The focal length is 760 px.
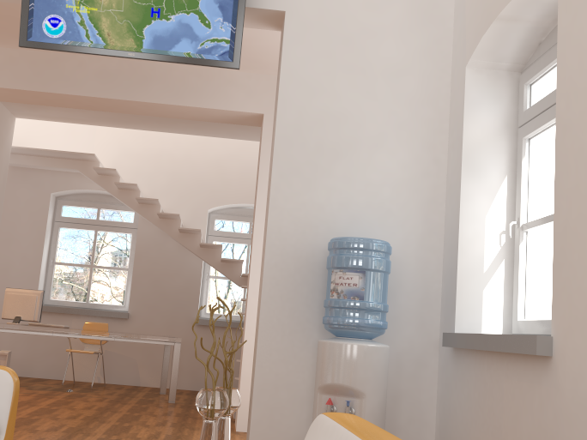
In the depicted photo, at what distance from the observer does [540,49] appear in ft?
14.6

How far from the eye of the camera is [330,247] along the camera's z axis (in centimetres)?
445

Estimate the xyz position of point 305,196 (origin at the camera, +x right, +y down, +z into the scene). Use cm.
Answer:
(8, -15, 479)

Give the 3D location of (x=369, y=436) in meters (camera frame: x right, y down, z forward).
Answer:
(0.21, 0.60, 2.13)

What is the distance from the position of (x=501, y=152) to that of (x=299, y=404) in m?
1.95

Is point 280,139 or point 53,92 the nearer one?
point 280,139

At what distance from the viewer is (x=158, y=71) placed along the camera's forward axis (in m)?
7.33

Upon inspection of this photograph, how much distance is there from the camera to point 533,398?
10.8ft

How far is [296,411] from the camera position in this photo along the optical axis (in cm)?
461

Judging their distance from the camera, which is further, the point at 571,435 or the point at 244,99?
the point at 244,99

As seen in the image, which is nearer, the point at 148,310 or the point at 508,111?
the point at 508,111

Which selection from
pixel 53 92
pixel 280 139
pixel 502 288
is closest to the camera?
pixel 502 288

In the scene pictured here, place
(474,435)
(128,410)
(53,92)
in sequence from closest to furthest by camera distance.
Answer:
(474,435) → (53,92) → (128,410)

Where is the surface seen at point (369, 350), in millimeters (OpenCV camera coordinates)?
(419, 721, 4247)

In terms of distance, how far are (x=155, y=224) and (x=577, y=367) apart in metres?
8.04

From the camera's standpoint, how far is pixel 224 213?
11522 millimetres

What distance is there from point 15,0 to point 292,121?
208cm

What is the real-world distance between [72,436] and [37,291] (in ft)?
11.5

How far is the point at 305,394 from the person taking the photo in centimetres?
463

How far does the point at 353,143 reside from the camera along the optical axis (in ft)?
16.0

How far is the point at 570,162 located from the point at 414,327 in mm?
1889

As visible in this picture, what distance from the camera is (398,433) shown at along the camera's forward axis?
4.65 metres

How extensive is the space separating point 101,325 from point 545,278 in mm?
7156
